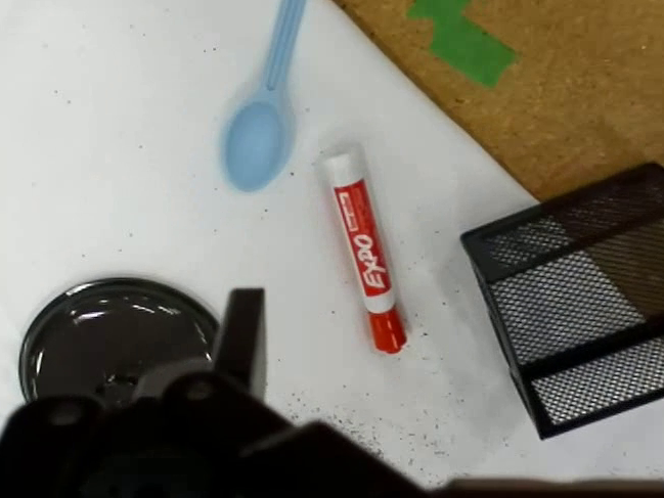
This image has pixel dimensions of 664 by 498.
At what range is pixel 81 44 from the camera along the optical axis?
0.37m

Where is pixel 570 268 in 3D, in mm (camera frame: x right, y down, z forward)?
(113, 9, 357)

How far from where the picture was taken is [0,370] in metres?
0.44

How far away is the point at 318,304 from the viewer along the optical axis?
16.78 inches

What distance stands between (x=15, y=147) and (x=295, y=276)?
0.16 m

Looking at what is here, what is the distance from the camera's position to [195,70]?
37.3cm

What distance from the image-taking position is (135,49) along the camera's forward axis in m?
0.37

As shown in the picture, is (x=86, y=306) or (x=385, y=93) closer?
(x=385, y=93)

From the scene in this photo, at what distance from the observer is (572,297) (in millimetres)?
360

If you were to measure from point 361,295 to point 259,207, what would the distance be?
74mm

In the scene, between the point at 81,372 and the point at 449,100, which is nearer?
the point at 449,100

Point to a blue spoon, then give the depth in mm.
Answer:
(256,144), 383 mm

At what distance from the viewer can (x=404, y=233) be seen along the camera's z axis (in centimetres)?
41.0

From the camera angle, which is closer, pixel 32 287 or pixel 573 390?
pixel 573 390

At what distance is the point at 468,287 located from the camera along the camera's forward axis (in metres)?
0.42

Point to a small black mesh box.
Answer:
[591,350]

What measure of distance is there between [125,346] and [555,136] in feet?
0.86

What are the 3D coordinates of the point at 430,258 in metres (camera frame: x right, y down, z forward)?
(0.054, 0.005, 0.416)

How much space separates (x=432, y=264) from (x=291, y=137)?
0.348 feet

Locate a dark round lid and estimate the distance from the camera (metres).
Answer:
(114,333), 0.421 metres
